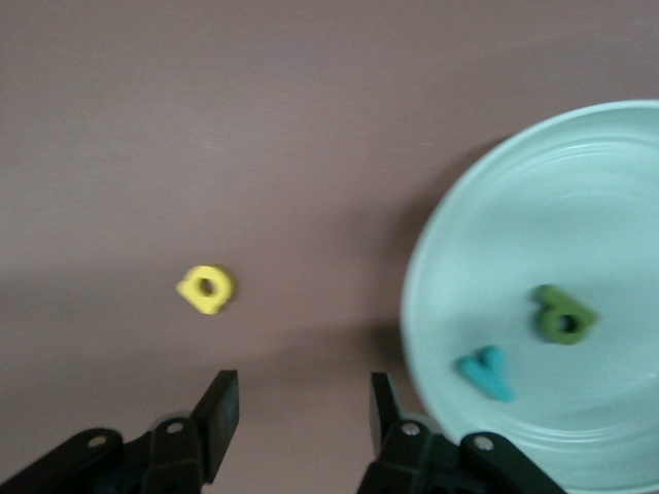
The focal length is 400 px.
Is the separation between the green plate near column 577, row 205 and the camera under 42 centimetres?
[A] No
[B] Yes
B
